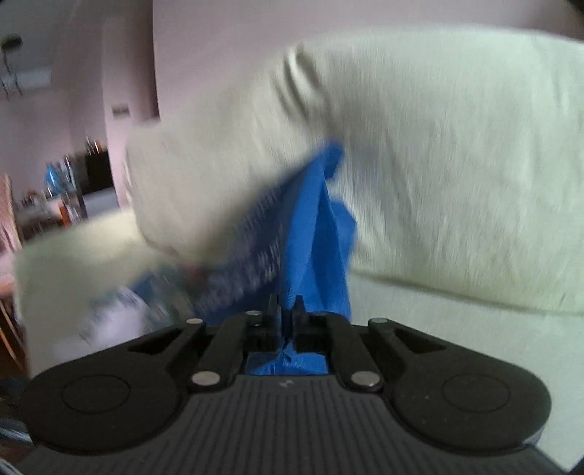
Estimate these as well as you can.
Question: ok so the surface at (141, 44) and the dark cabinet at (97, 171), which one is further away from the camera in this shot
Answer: dark cabinet at (97, 171)

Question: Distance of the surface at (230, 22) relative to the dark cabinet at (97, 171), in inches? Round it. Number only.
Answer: 74

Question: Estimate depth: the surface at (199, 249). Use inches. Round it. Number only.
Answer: 29

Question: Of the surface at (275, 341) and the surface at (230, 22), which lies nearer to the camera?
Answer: surface at (275, 341)

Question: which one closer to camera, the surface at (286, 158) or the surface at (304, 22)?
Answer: surface at (286, 158)

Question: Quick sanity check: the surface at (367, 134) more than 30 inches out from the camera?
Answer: No.

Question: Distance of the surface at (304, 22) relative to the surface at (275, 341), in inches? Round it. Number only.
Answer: 34

